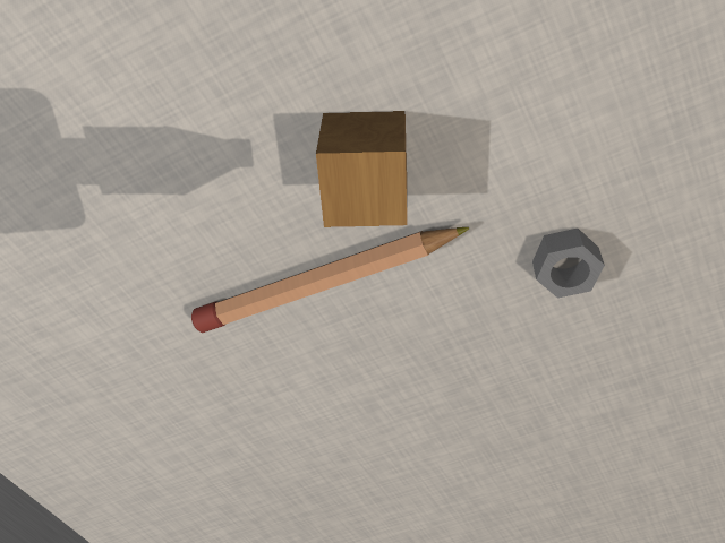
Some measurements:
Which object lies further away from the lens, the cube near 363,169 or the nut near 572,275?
The nut.
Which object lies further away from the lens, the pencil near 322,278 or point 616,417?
Point 616,417.
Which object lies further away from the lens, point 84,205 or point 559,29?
Point 84,205.
